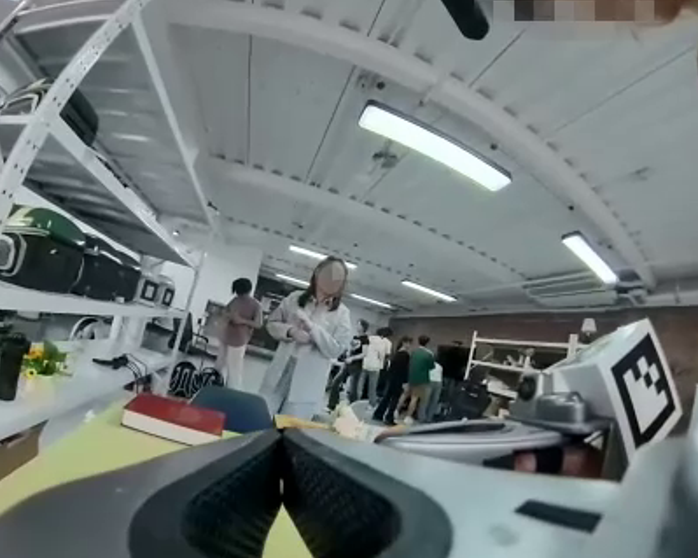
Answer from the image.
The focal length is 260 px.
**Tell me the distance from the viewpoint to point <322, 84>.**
1.76 m

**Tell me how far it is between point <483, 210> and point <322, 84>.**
2.12 m

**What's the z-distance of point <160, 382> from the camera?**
1.83 m

